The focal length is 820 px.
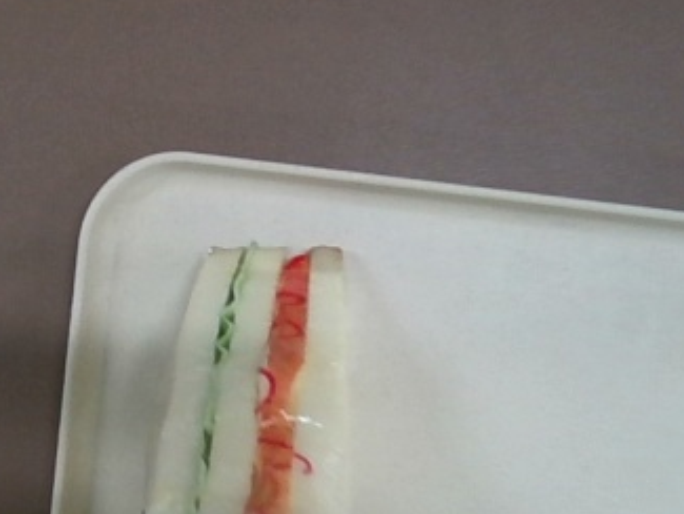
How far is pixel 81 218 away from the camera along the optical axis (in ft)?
0.94

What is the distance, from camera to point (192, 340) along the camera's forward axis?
9.90 inches

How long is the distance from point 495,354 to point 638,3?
12.8cm

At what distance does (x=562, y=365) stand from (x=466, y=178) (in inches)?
2.90

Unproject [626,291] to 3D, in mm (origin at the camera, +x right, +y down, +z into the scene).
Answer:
(97, 13, 295)

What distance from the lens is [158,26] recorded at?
0.945 ft

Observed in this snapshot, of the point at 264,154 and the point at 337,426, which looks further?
the point at 264,154

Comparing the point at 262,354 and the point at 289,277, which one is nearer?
the point at 262,354

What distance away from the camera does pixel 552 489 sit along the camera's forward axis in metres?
0.29

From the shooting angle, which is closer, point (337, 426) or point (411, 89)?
point (337, 426)

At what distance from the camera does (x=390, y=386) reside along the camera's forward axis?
290 mm

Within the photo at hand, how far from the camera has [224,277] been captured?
10.81 inches

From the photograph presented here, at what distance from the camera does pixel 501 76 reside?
29.4 centimetres

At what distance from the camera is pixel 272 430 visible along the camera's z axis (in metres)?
0.23

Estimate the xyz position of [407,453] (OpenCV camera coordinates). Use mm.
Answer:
(23, 70, 290)

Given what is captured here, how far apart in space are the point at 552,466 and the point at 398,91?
0.14 m

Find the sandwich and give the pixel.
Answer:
(249, 493)

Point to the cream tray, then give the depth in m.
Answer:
(619, 441), 0.294 m

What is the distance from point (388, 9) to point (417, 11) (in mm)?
10
